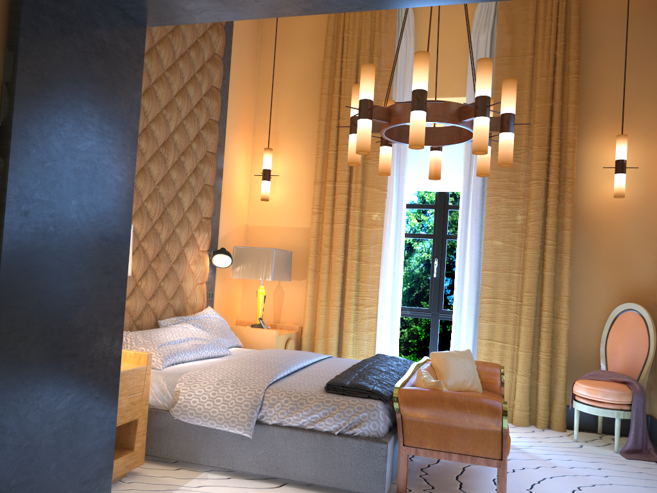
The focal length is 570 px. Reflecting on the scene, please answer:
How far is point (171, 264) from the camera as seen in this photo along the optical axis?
459cm

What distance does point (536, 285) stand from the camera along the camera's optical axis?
16.4 feet

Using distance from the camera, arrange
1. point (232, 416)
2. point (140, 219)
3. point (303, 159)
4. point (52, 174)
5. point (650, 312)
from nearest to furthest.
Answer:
point (52, 174)
point (232, 416)
point (140, 219)
point (650, 312)
point (303, 159)

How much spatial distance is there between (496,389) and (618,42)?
10.8ft

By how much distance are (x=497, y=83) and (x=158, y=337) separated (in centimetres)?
371

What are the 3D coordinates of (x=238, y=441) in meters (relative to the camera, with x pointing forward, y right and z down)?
(3.28, -0.52, 1.06)

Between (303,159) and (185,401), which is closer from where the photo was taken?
(185,401)

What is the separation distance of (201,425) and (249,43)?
411 cm

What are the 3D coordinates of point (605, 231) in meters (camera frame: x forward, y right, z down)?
(5.04, 2.45, -0.24)

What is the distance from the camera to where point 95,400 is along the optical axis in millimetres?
2009

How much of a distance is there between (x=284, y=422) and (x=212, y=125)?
290 cm

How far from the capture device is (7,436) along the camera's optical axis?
165 cm

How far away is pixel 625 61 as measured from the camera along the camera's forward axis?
4.88 m

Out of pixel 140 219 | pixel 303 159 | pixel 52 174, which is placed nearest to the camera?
pixel 52 174

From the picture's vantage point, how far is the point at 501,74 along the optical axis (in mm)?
5221

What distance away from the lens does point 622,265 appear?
4991mm

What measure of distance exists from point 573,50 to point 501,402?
3.49 metres

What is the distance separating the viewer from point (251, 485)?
3182 millimetres

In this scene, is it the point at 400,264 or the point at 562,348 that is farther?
the point at 400,264

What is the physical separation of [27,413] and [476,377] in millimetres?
3315

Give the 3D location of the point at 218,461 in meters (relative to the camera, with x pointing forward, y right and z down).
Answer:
(3.30, -0.64, 1.18)

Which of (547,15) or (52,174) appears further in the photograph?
(547,15)

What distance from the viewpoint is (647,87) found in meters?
5.00
